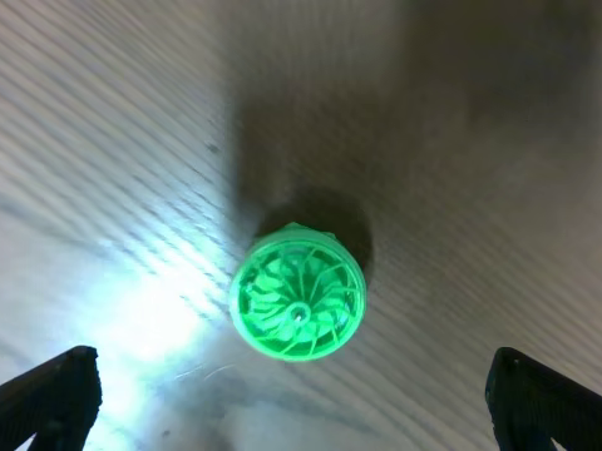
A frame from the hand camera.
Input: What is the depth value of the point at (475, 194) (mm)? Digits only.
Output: 172
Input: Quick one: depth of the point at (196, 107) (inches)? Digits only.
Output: 6.3
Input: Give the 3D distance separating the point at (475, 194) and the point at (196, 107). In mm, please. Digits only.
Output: 120
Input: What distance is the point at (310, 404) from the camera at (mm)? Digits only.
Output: 190
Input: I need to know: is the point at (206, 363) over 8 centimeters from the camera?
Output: Yep.
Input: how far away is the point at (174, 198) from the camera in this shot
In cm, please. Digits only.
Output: 16.8
